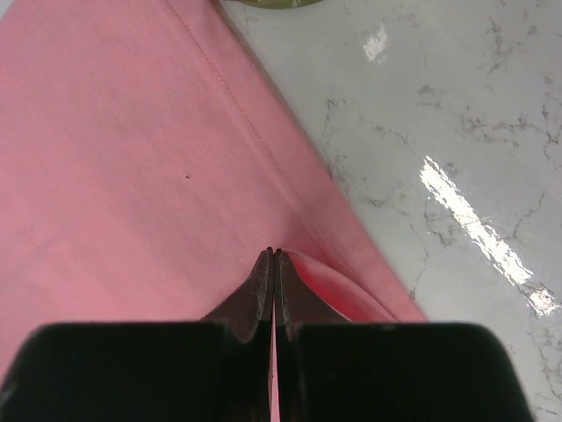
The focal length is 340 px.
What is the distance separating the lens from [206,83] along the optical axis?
16.7 centimetres

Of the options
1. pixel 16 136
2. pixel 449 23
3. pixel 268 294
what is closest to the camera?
pixel 268 294

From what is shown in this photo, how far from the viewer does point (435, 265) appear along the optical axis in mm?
154

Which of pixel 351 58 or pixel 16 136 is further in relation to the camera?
pixel 16 136

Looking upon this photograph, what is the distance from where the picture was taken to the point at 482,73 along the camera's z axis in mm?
135

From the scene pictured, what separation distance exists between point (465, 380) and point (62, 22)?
233 millimetres

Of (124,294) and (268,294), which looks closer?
(268,294)

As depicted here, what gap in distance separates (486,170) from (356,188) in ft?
0.175

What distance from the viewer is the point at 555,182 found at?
0.135m

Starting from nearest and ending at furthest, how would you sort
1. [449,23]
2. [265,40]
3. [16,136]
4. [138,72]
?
[449,23] < [265,40] < [138,72] < [16,136]

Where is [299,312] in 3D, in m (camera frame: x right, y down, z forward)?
(0.005, 0.024, 0.083)

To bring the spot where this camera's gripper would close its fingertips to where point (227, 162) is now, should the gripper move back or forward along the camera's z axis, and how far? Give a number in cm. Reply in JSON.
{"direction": "forward", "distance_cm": 2.3}

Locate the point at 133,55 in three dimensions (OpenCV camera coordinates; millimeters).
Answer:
(-74, -80, 174)

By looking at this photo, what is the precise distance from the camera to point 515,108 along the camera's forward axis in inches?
5.28

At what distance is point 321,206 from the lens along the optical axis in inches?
6.43

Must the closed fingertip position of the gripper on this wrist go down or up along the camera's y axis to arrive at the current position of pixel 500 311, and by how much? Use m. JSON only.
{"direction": "down", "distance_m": 0.023}

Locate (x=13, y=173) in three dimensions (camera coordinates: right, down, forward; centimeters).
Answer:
(-16.7, -2.4, 21.4)

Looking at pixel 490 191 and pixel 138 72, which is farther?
pixel 138 72

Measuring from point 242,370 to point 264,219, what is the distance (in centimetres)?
12.6

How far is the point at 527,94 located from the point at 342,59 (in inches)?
2.90

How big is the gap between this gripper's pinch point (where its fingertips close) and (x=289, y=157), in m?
0.049

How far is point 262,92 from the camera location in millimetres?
160

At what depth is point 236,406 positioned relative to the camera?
0.159ft

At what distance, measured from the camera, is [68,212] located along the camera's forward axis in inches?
8.17

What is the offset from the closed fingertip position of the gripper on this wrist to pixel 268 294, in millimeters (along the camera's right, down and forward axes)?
(-1, 3, -52)

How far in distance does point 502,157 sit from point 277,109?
0.098 metres

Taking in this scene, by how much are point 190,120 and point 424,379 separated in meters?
0.165
